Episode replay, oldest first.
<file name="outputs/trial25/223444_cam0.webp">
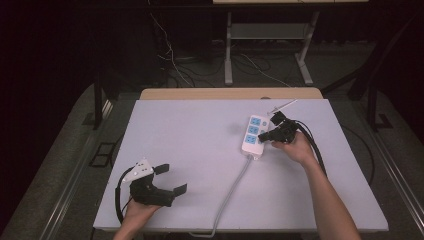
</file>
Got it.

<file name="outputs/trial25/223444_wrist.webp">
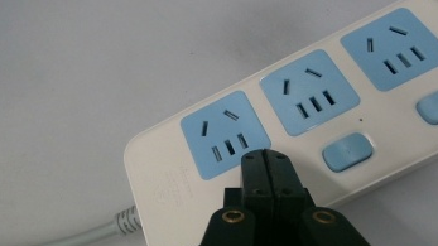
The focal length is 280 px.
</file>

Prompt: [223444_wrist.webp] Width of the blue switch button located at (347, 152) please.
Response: 0.011 m

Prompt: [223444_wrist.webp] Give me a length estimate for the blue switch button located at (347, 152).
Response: 0.019 m

